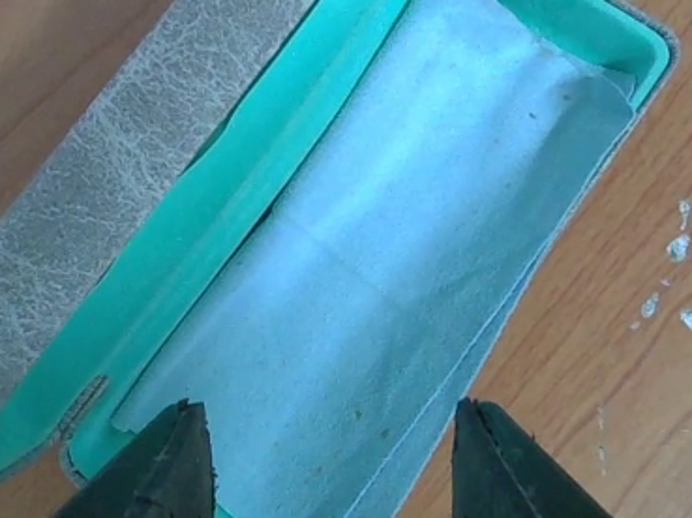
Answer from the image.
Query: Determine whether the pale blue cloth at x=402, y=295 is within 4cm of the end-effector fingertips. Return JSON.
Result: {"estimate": false}
